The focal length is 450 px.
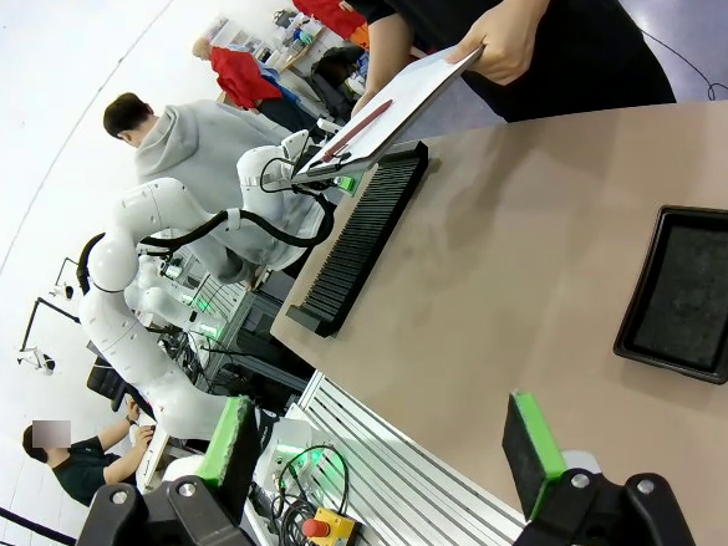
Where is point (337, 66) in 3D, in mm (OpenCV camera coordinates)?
(-215, -1688, 3391)

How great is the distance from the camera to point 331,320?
3.017ft

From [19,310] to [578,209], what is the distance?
5387 mm

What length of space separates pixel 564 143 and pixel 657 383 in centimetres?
43.5

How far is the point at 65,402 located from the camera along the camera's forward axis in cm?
402.5

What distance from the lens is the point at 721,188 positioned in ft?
1.361

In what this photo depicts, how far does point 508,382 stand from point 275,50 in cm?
527.4

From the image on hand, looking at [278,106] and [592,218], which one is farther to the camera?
[278,106]

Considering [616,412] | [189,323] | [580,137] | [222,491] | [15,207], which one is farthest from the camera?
[15,207]

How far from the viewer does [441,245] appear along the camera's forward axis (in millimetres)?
805

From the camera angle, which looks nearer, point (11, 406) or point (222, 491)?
point (222, 491)

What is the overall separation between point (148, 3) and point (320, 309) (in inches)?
195.43

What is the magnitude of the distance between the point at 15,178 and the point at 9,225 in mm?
516

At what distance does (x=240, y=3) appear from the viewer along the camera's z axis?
4.533 m

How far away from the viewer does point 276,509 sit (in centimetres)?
97.6

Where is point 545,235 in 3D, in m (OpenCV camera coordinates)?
(0.267, -0.055, 0.620)

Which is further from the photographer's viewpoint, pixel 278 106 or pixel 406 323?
pixel 278 106

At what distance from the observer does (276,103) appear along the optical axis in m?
3.480

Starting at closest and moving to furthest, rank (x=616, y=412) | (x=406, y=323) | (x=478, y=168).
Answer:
(x=616, y=412), (x=406, y=323), (x=478, y=168)

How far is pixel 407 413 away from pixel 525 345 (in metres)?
0.216

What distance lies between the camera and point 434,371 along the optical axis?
66.6 cm

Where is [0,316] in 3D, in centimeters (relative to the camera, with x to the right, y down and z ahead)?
(-408.9, 47.8, 383.2)

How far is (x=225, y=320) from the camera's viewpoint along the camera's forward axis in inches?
79.64
